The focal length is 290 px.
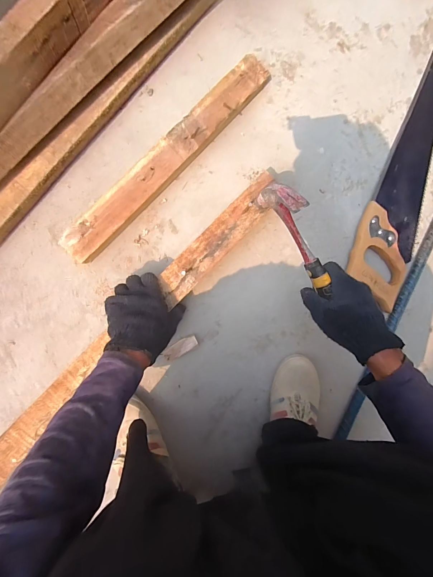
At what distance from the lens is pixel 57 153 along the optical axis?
455 millimetres

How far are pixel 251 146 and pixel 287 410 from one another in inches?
19.25

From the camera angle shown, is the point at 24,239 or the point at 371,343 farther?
the point at 24,239

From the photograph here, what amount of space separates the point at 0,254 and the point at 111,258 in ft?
0.58

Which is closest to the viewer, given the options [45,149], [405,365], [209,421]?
[405,365]

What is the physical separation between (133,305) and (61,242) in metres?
0.18

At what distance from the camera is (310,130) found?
0.56 metres

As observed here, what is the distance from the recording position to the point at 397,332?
584mm

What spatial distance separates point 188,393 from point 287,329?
22.2cm

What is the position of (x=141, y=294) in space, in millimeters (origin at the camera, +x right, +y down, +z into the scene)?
(-114, 9, 431)

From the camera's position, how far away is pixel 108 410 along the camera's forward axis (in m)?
0.32

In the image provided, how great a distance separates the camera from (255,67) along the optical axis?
0.50 meters

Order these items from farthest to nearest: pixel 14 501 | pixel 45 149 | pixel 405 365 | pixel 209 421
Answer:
pixel 209 421, pixel 45 149, pixel 405 365, pixel 14 501

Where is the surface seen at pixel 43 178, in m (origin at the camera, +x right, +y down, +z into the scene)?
(-0.276, -0.175, 0.456)

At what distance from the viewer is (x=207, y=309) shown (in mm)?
533

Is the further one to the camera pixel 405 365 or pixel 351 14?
pixel 351 14

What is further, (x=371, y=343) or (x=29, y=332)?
(x=29, y=332)

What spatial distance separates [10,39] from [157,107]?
218 mm

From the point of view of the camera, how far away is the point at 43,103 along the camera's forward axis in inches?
16.05

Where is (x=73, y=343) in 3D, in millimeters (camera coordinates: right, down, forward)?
(-250, 95, 500)

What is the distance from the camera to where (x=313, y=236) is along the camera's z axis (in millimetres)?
564

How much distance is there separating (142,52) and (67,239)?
32.6 cm

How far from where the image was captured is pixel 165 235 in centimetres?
52.0
